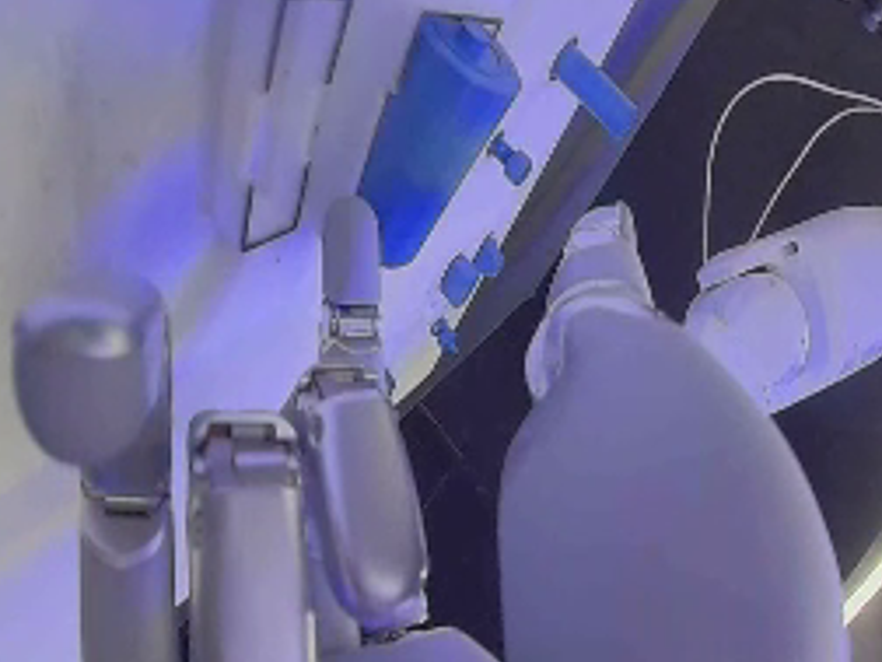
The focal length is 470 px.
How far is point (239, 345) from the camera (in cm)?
15.6
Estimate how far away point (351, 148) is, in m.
0.118
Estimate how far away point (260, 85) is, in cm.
8.4
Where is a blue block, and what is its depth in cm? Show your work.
Pixel: (435, 134)
Edge pixels: (382, 118), (478, 160)
Apparent size = √((478 - 382)² + (160 - 118)²) = 105 px
True size ≈ 2.7 cm
Depth = focal length × true size / apparent size = 470 × 2.7 / 105 = 12.1 cm
